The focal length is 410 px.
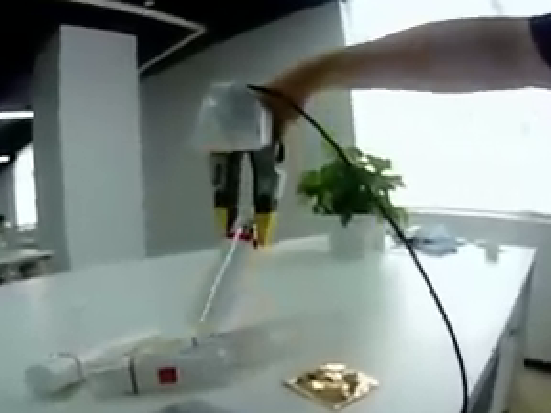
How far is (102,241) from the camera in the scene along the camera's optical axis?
9.457 feet

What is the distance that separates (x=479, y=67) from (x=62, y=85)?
120.25 inches

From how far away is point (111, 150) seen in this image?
2999 millimetres

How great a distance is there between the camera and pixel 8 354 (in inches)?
15.21

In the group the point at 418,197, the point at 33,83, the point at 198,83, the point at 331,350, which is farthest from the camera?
the point at 198,83

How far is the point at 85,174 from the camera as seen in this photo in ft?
9.245

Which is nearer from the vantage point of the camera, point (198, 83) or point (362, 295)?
point (362, 295)

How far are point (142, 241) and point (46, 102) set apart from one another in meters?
1.439

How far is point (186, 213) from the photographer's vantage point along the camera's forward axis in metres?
3.700

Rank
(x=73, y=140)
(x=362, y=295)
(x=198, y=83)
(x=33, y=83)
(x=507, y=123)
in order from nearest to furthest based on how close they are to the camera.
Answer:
(x=362, y=295), (x=507, y=123), (x=73, y=140), (x=33, y=83), (x=198, y=83)

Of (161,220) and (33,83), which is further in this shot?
(161,220)

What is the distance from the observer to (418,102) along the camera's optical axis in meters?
2.508

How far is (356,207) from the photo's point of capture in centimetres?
120.5

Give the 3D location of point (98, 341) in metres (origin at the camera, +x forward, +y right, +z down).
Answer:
(0.445, -0.218, 0.161)

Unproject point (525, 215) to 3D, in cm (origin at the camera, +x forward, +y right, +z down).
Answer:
(210.7, 149.4, -5.2)

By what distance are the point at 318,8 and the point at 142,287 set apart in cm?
275.3

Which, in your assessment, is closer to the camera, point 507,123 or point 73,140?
point 507,123

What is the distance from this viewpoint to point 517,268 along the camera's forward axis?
976 millimetres

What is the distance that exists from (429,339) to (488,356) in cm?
8.1

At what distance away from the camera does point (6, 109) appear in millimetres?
3991

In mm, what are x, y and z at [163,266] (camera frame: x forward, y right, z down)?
(1106, -315, 166)

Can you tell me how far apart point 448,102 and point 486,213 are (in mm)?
721

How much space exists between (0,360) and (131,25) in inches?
134.50
